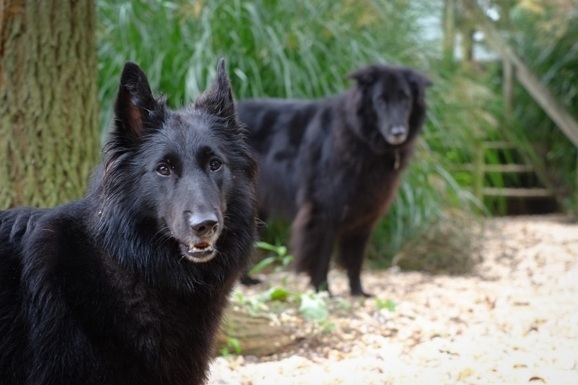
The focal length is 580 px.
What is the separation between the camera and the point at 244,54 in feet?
23.1

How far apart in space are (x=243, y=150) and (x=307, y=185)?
10.4 feet

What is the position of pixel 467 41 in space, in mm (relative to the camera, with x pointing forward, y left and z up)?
(10477, -3214, 2727)

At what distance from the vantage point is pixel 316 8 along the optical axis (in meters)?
7.28

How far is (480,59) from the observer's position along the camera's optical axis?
39.5ft

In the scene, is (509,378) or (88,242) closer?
(88,242)

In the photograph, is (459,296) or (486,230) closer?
(459,296)

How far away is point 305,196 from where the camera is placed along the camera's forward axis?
5789 mm

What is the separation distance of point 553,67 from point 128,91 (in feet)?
30.4

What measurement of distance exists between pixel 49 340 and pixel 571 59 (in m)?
9.95

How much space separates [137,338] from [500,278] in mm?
4678

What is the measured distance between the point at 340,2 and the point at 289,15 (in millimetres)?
758

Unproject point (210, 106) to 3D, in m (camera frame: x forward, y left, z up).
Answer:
(2.74, 0.37, 0.40)

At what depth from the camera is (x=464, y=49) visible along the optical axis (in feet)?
36.4

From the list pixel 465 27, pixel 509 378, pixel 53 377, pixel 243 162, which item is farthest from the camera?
pixel 465 27

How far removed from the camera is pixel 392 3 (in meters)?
7.89

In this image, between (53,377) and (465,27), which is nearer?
(53,377)

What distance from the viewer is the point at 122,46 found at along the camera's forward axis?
22.8ft

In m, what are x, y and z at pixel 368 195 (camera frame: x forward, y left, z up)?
(5.48, -0.75, -0.03)

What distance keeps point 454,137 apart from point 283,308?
439 cm

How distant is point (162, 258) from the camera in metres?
2.41

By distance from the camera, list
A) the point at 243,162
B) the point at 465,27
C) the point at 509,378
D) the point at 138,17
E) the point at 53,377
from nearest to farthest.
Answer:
the point at 53,377
the point at 243,162
the point at 509,378
the point at 138,17
the point at 465,27

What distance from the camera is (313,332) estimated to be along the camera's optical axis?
4.14 m
